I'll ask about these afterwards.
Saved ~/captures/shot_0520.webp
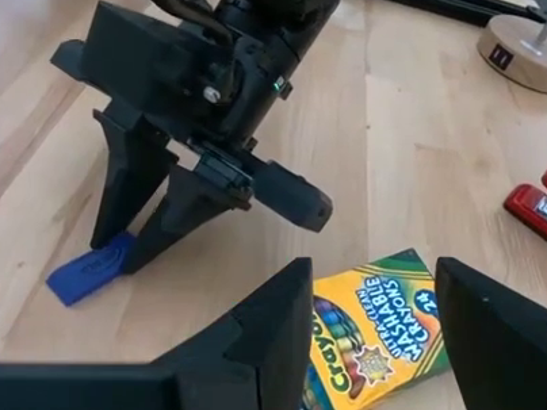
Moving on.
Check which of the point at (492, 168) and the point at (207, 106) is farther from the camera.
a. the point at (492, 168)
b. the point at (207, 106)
a
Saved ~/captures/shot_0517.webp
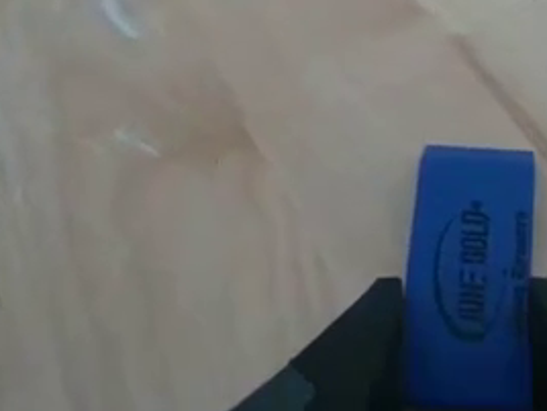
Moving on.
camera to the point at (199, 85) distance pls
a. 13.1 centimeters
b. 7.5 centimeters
a
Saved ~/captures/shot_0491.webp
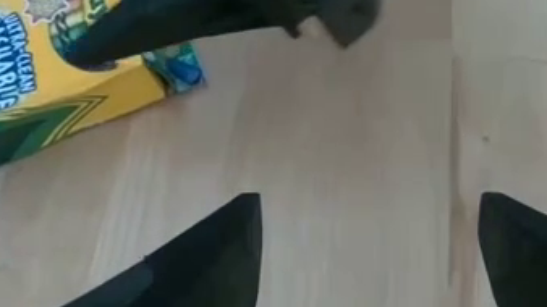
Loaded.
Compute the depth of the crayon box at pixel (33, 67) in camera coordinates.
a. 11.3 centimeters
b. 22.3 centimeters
b
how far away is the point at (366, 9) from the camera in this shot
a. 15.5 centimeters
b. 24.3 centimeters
a
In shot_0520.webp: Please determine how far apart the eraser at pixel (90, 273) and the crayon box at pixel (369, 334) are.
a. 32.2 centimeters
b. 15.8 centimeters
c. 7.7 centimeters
b
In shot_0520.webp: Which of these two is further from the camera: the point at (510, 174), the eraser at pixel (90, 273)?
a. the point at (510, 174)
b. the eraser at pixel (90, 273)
a
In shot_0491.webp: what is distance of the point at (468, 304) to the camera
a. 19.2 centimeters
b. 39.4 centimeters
a
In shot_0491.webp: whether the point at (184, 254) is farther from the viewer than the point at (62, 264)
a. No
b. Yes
a
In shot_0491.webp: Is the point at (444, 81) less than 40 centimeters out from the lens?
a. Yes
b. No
a
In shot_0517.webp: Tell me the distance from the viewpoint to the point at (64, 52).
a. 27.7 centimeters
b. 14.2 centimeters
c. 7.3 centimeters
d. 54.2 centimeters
b
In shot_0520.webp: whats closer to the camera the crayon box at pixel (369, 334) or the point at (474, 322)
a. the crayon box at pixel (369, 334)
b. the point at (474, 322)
b
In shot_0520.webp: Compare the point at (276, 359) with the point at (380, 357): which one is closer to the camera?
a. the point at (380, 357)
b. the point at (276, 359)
b
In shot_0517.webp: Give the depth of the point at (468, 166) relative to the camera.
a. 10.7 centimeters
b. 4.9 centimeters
a
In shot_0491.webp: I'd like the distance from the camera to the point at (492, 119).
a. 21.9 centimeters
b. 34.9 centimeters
a
